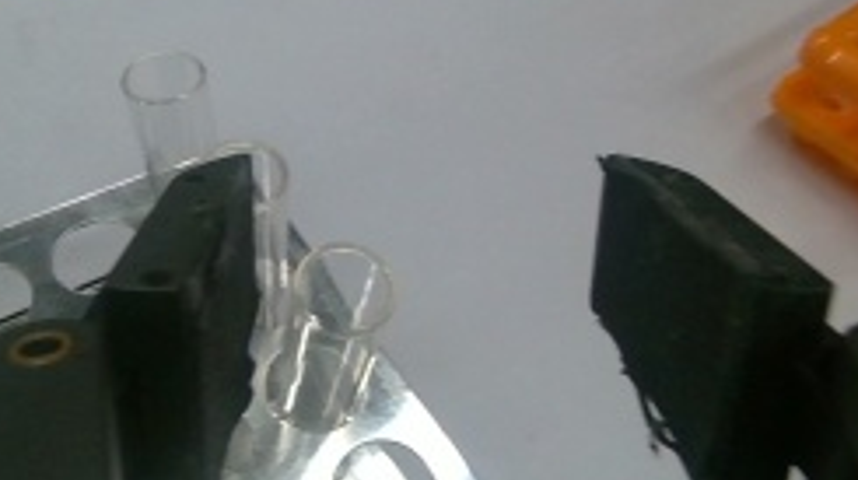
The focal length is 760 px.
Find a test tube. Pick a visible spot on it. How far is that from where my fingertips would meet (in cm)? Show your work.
Where the fingertips would meet: at (418, 246), depth ≈ 11.2 cm
Test tube: at (166, 92), depth ≈ 13.6 cm
Forward = object depth - fingertip depth = 13.6 - 11.2 = 2.4 cm
Right of the fingertips ≈ -4.3 cm
Down from the fingertips ≈ -2.6 cm
Distance = √(forward² + right² + down²) = √(2.4² + (-4.3)² + (-2.6)²) = 5.6 cm
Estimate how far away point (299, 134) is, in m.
0.283
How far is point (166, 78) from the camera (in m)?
0.137
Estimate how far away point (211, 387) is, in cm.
7.8
